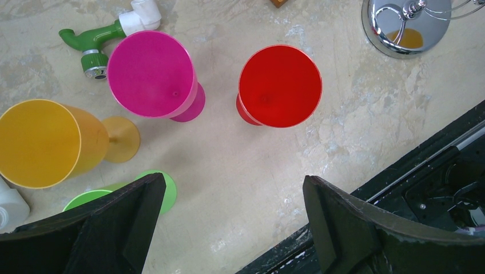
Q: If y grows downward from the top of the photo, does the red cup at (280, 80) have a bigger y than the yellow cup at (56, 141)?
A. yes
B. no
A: B
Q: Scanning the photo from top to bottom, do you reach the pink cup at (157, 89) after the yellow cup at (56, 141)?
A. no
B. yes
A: A
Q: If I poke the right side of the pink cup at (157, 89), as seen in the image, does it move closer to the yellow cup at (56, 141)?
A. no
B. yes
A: B
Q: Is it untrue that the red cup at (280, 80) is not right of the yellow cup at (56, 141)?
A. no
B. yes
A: B
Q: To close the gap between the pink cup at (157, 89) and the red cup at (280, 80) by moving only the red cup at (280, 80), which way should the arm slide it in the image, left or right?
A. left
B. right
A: A
